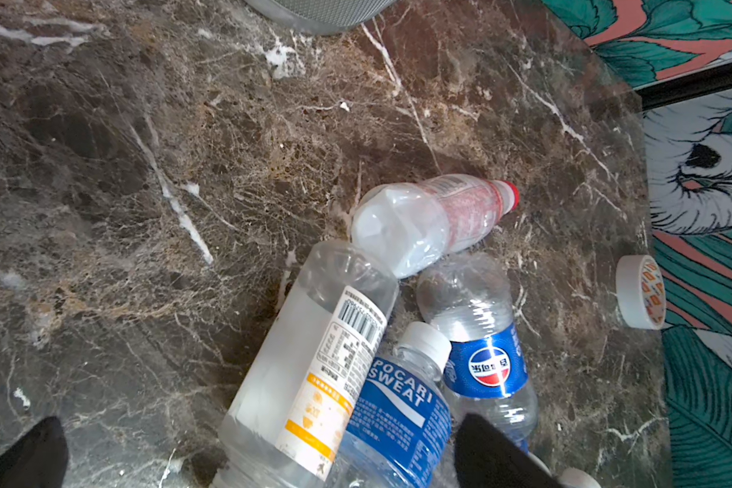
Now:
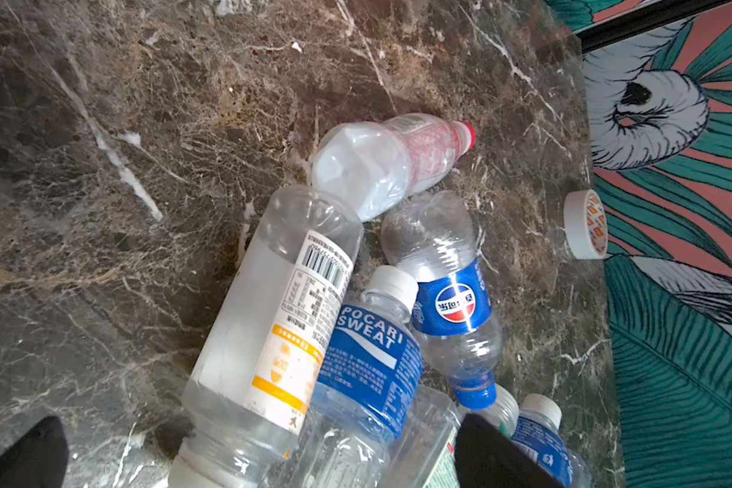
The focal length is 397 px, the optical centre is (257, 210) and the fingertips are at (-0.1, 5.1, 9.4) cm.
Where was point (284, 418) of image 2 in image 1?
[313, 463]
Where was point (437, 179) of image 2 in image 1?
[477, 238]
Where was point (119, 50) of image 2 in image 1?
[187, 110]
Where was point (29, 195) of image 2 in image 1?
[104, 235]
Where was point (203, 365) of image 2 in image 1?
[240, 402]
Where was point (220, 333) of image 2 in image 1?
[257, 374]
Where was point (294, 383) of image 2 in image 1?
[324, 430]
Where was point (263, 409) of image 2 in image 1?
[293, 452]
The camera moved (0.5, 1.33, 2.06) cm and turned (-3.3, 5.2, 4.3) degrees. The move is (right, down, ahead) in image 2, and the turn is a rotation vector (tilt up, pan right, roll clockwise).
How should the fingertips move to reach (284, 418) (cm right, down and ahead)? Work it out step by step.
In image 1: (313, 463)
Lens distortion: small
Without the rotation = (313, 463) rotated by (3.3, -5.2, -4.3) degrees = (292, 426)
Parallax in x = 292 - 284 = 8 px, too small to triangulate
Depth by eye ~ 17.5 cm
Right of the camera ~ 1.2 cm
Down from the camera ~ 8.6 cm
Offset = (right, down, depth) - fingertips = (1.2, 8.6, 17.5) - (-0.1, 5.1, 9.4) = (1.3, 3.5, 8.1) cm
Between the fingers? no
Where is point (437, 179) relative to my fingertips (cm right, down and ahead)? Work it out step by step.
In image 1: (477, 238)
Lens distortion: small, but non-square pixels can throw off triangulation
Depth by eye ~ 28.8 cm
Right of the camera ~ 13.1 cm
Down from the camera ~ -2.1 cm
Offset = (right, down, depth) - fingertips = (13.1, -2.1, 28.8) - (-0.1, 5.1, 9.4) = (13.2, -7.2, 19.4) cm
Between the fingers? no
